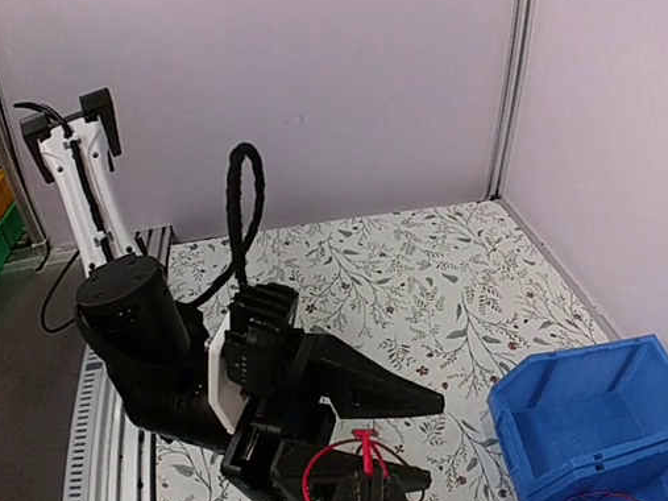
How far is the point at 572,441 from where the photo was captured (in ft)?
1.62

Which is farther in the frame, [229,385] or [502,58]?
[502,58]

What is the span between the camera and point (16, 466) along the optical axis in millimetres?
477

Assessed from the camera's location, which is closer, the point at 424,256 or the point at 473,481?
the point at 473,481

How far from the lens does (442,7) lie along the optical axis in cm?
73.3

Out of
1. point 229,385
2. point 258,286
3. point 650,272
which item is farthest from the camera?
point 650,272

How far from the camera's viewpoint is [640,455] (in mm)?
361

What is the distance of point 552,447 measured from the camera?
490 millimetres

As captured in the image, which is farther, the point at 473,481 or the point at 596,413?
the point at 596,413

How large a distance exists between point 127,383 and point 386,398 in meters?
0.16

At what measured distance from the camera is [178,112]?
0.77 metres

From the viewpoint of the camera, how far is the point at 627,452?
365mm

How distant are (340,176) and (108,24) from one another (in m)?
0.54

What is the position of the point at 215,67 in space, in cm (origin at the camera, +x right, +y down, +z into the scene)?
(-21.3, -32.2, 73.6)

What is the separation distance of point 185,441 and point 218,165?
67.0 cm

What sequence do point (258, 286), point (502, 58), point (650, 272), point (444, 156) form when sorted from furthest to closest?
point (444, 156) > point (502, 58) > point (650, 272) > point (258, 286)

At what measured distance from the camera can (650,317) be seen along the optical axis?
1.864 ft

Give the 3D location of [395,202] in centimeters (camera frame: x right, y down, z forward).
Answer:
(13.7, -10.7, 98.8)

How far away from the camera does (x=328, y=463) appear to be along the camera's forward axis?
0.20m

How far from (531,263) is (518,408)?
1.112 ft

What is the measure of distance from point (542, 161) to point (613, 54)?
11.29 inches

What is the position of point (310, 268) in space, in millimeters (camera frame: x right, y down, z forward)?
(-42, 31, 793)

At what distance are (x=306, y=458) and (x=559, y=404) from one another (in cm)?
47.5
